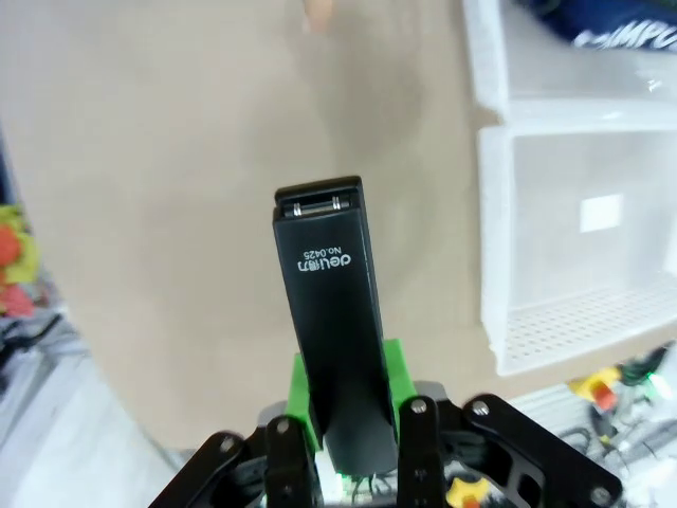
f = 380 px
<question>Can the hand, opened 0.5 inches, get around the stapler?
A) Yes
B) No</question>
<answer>B</answer>
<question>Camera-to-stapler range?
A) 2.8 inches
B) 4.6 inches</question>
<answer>B</answer>
